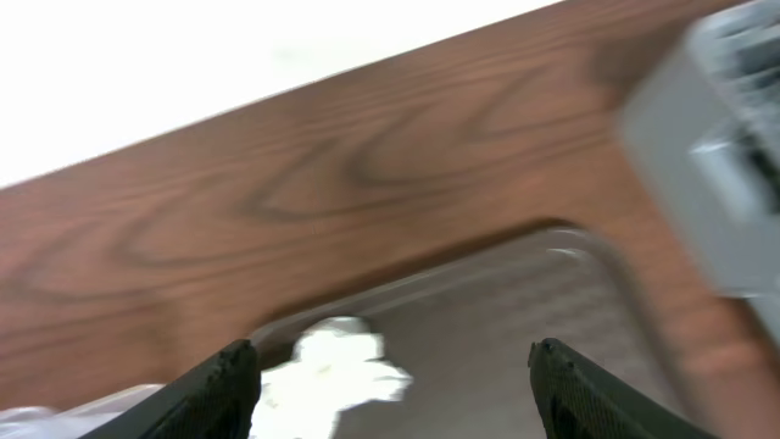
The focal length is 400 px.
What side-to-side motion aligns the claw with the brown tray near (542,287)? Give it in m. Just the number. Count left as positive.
-0.112

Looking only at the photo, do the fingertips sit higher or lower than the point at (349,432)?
Higher.

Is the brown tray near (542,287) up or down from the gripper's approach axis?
down

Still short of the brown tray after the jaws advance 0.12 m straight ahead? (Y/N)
Y.

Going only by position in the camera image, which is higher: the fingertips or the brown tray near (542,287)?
The brown tray near (542,287).

